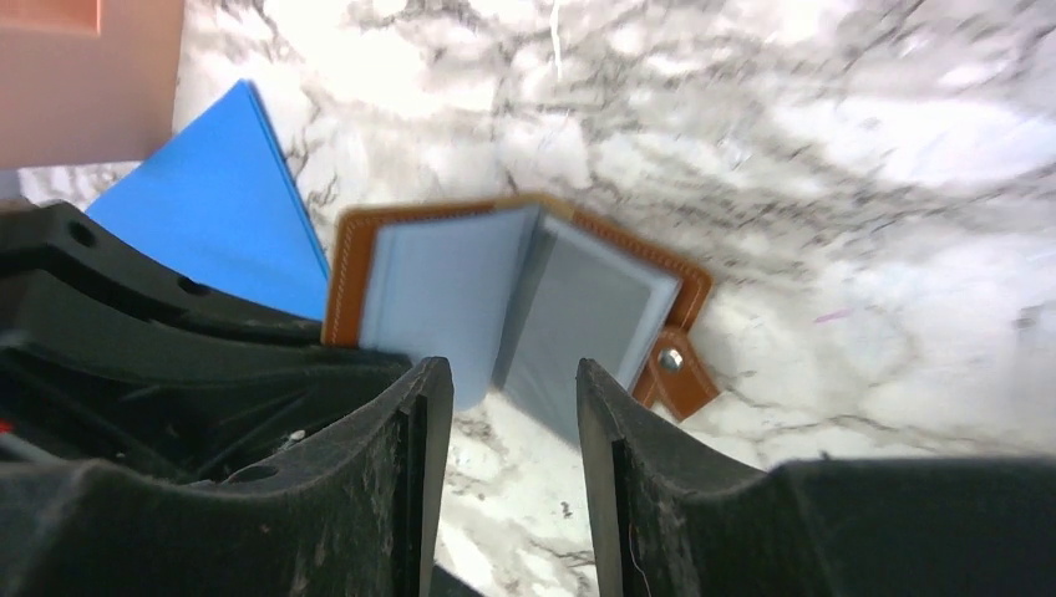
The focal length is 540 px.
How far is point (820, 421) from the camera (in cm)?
19.4
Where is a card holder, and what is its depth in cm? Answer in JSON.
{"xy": [503, 282], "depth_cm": 21.9}
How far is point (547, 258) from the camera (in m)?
0.218
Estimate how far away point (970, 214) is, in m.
0.156
